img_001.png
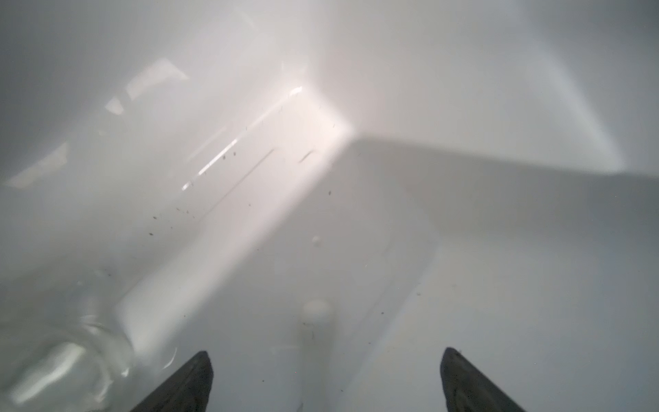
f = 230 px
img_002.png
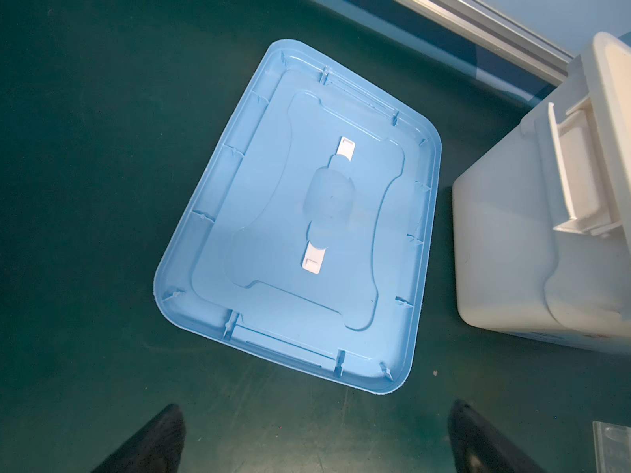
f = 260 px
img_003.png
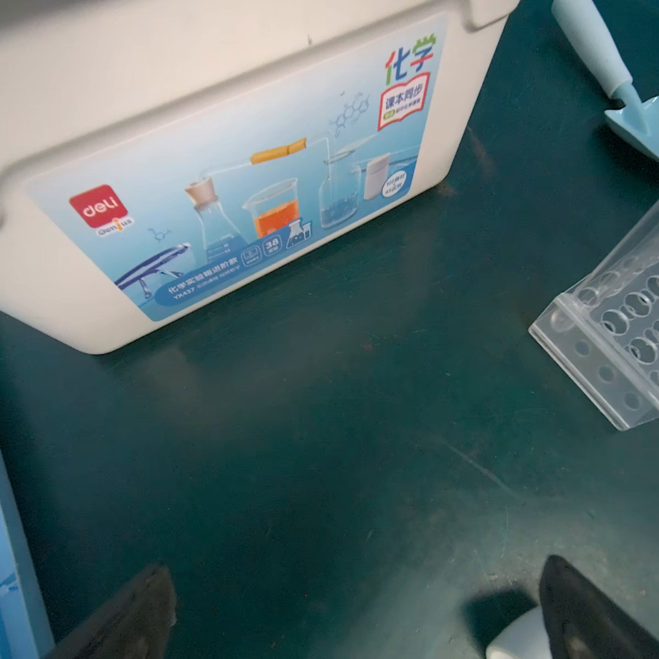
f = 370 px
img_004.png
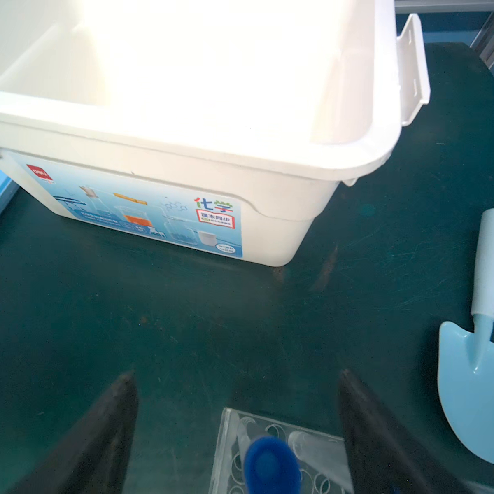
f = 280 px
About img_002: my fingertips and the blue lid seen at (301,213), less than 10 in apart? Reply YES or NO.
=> YES.
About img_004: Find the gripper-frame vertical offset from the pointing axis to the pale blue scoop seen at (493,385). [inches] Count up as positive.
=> -4.6
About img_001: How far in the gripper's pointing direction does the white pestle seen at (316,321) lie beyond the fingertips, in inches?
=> 2.1
